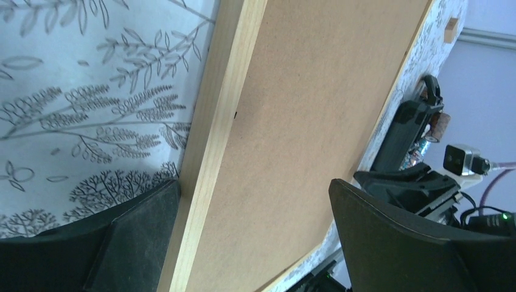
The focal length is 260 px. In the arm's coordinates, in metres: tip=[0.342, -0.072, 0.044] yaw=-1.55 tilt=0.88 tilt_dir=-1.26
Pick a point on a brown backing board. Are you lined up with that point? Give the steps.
Brown backing board: pixel (334, 42)
Spot straight below the gripper: (223, 162)
Offset right in the picture ≈ 0.123 m
Offset up in the picture ≈ 0.046 m
Picture right, in the arm's axes = (cos(yaw), sin(yaw)) = (cos(-1.55), sin(-1.55)) = (0.021, -1.000)
Picture up, in the arm's axes = (-sin(yaw), cos(yaw)) = (1.000, 0.021)
Move = offset right × picture right + offset up × picture up = 0.123 × (0.021, -1.000) + 0.046 × (1.000, 0.021) = (0.049, -0.122) m
New position = tip + move = (0.342, -0.072) + (0.049, -0.122) = (0.391, -0.194) m
Distance to move = √(0.049² + (-0.122)²) = 0.131 m
Lined up (within 0.02 m)? 0.131 ≥ 0.02, so no
